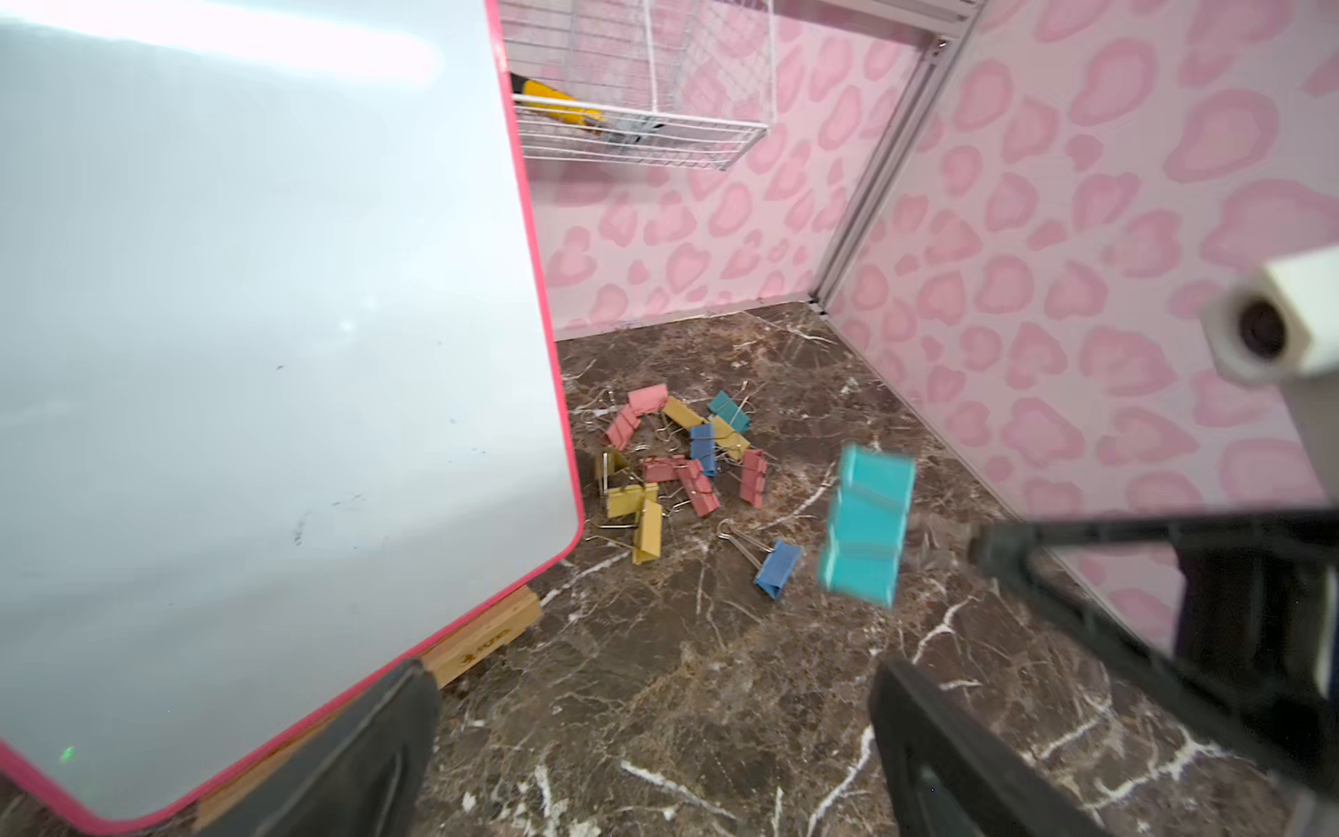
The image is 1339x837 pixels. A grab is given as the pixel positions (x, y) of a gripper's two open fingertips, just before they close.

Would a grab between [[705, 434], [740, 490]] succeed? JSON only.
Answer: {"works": false, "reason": "slips"}

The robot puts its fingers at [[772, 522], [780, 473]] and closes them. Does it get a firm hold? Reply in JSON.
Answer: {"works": false, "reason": "misses"}

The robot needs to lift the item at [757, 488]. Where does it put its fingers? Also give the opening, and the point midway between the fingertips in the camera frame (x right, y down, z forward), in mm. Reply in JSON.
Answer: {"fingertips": [[727, 449], [773, 511]], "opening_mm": 79, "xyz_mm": [98, 61, 486]}

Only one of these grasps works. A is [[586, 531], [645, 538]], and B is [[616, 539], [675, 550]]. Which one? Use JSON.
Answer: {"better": "B", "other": "finger_hits_object"}

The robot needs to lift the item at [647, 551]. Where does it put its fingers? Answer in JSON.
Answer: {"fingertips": [[626, 532], [667, 541]]}

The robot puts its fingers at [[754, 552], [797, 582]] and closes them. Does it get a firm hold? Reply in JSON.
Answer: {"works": true}

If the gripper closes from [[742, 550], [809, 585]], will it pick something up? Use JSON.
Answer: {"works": true}

